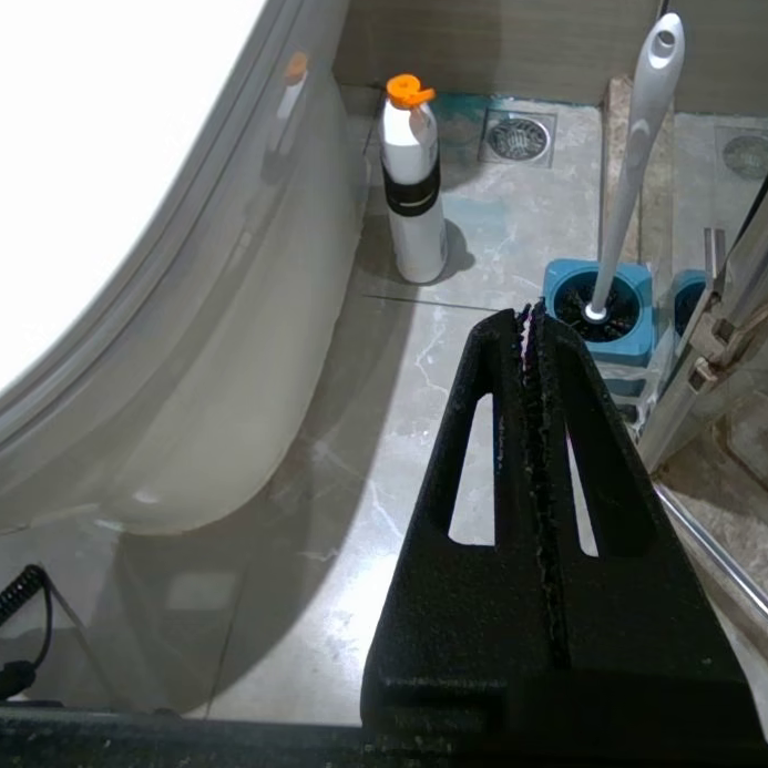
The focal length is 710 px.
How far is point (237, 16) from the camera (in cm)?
43.4
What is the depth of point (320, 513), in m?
0.720
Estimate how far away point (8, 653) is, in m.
0.667
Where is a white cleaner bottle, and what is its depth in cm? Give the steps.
Pixel: (406, 123)
Opposite edges: (384, 181), (439, 176)
Span in the image = √((439 - 384)² + (181 - 176)²) = 55 px
Real span ≈ 5.3 cm
Distance = focal length · real span / span in the image = 710 · 5.3 / 55 = 68.4 cm
